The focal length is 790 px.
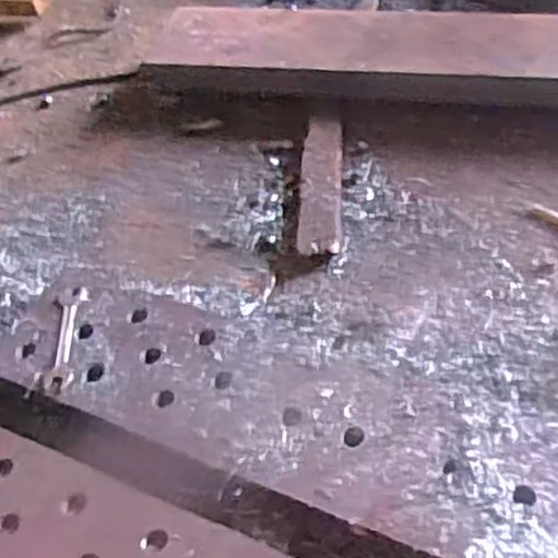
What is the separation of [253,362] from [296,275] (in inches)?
9.22

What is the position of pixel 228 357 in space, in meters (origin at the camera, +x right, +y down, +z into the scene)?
(-0.062, 0.098, 1.021)

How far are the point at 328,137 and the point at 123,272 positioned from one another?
42.4 cm

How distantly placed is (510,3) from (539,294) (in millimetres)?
867

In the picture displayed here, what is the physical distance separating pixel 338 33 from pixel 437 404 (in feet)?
2.553

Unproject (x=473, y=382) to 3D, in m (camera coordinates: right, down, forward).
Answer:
(0.255, 0.135, 1.021)

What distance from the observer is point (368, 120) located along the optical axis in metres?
1.404

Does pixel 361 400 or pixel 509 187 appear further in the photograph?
pixel 509 187

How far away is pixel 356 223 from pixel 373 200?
0.053 m

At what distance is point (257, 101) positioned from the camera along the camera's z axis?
1.429m

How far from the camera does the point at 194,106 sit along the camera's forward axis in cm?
144.8

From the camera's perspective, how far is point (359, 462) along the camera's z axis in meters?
0.885

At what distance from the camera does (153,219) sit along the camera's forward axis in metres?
1.332

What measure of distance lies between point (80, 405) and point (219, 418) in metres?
0.180

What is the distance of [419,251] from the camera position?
1204 mm

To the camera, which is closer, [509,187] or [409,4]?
[509,187]

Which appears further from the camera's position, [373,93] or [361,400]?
[373,93]

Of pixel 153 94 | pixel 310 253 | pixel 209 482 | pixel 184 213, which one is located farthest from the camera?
pixel 153 94

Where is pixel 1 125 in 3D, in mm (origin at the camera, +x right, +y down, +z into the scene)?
(-527, -295, 1561)

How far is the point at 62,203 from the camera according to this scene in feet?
4.622

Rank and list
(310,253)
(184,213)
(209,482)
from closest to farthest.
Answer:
(209,482), (310,253), (184,213)

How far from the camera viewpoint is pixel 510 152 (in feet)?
4.337

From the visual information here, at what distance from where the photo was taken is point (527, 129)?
1349 millimetres
